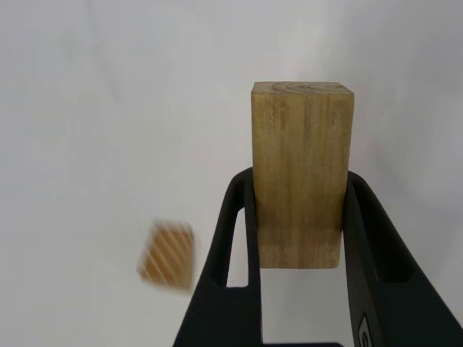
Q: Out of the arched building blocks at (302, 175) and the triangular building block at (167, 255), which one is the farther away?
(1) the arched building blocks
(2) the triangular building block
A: 2
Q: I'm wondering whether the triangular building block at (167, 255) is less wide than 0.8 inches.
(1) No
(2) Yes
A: 1
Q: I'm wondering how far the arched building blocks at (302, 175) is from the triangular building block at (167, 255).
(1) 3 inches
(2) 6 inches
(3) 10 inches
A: 2
